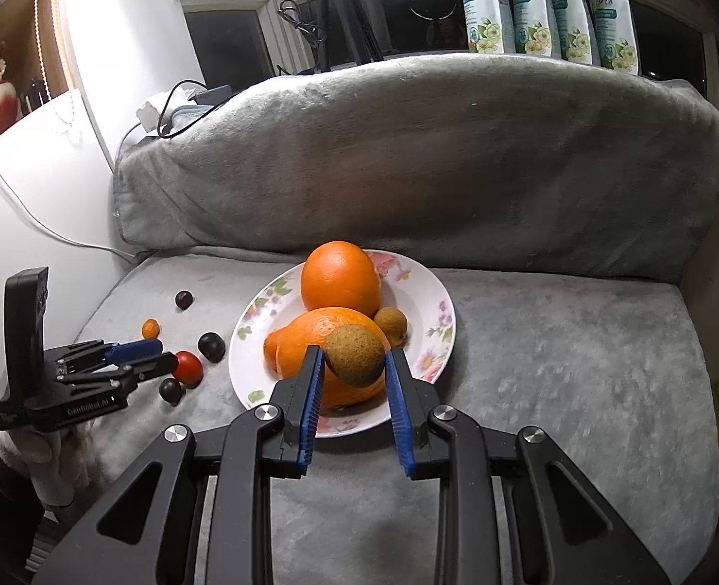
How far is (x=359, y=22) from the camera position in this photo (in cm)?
23.2

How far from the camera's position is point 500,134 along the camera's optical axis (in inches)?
7.26

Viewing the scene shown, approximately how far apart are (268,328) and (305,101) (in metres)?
0.20

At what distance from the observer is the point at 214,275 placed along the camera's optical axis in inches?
14.57

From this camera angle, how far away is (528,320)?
8.59 inches

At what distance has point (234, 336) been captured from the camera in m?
0.24

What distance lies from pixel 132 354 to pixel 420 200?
11.65 inches

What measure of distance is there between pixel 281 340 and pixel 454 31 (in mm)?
1029

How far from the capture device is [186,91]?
12.76 inches

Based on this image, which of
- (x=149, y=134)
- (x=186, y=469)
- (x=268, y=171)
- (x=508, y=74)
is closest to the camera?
(x=186, y=469)

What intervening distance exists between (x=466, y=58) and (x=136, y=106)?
23.83 inches

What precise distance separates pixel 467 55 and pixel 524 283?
20.2cm

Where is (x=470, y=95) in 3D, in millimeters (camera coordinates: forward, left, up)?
(172, -82, 142)

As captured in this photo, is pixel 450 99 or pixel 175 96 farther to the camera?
pixel 175 96

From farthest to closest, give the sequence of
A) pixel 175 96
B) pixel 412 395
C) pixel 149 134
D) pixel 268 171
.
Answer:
1. pixel 149 134
2. pixel 175 96
3. pixel 268 171
4. pixel 412 395

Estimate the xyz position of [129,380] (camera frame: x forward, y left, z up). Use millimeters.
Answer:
(163, 166, -66)

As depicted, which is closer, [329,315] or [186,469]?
[186,469]

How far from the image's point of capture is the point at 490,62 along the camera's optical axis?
15.4 cm

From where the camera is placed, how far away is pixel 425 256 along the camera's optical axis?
28.8cm

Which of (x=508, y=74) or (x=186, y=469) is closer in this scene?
(x=186, y=469)

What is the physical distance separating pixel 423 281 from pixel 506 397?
4.51 inches

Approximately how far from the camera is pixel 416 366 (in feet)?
0.65

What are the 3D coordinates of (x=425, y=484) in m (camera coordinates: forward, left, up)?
(0.152, -0.041, -0.117)
